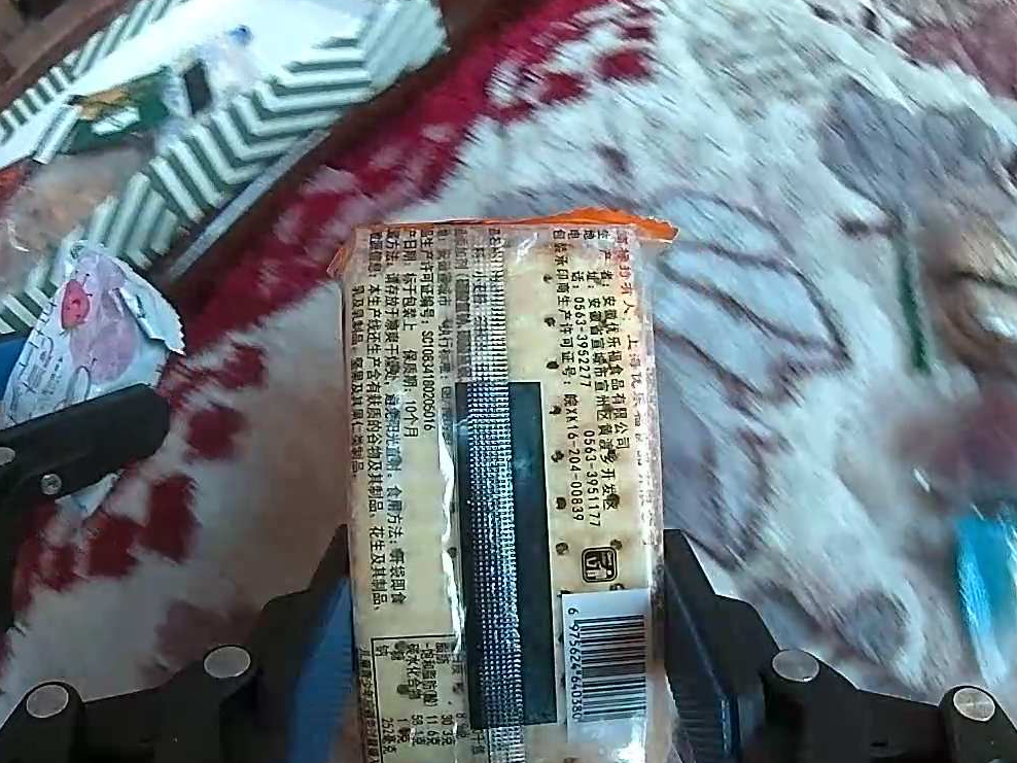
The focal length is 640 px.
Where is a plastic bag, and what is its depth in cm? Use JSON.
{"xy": [506, 513], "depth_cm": 10.4}
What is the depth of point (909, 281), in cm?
19.3
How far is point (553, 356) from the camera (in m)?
0.109
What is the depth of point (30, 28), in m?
1.584
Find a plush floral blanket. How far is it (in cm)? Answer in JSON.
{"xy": [844, 39], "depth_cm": 25.8}
